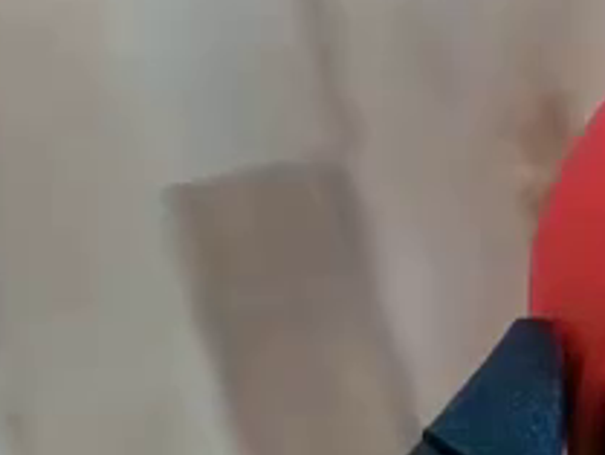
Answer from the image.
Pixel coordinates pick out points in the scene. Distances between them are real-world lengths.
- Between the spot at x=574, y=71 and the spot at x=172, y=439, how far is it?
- 12 centimetres
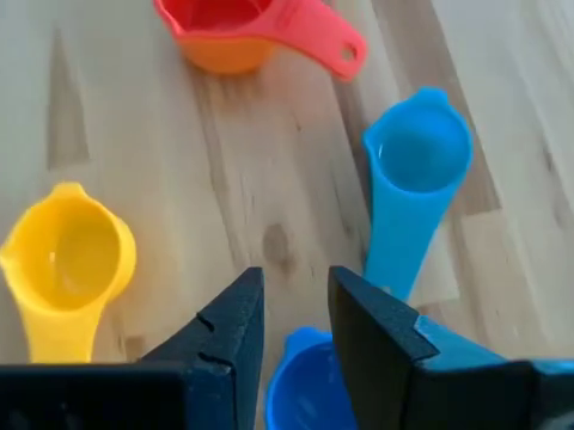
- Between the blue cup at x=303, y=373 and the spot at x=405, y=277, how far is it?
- 9 centimetres
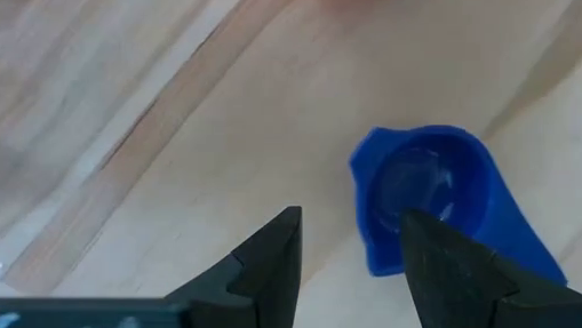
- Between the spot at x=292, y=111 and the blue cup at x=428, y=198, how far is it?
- 6 centimetres
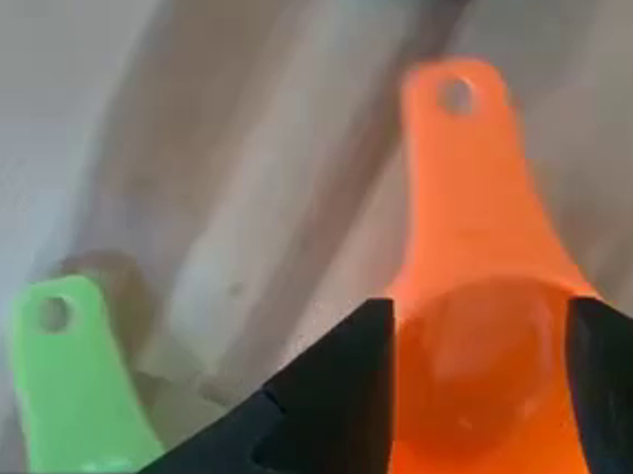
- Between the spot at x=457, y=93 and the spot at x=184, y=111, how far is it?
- 9 centimetres
